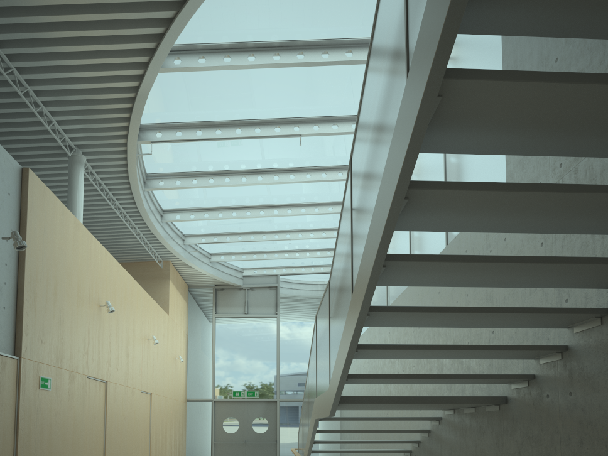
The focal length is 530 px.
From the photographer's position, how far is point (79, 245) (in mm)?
7483

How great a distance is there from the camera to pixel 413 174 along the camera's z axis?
8578mm

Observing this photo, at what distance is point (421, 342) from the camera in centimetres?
729

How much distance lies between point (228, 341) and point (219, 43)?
415 inches

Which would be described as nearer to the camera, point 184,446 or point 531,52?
point 531,52

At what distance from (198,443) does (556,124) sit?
15.0 meters

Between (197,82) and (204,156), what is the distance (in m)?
2.07

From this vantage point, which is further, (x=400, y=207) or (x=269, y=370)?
(x=269, y=370)

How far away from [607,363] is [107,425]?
7.25m

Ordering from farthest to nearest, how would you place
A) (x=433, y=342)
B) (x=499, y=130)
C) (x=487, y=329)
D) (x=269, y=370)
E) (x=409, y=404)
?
(x=269, y=370) > (x=433, y=342) > (x=487, y=329) > (x=409, y=404) > (x=499, y=130)

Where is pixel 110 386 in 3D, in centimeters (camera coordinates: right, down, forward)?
(-314, 248, 826)

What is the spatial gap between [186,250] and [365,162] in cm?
1109

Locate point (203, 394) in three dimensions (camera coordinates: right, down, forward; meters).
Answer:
(-3.06, 4.92, 15.55)

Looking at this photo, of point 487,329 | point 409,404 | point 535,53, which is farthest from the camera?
point 487,329

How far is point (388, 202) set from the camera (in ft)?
7.97

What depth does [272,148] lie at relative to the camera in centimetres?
983

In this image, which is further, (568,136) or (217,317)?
(217,317)

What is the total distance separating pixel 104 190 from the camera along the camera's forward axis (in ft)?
31.1

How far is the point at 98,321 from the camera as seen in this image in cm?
800

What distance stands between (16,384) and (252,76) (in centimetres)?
493

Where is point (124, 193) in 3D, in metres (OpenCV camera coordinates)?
(-3.16, -0.57, 9.95)

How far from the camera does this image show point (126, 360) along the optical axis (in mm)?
9304

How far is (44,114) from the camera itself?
7462 mm
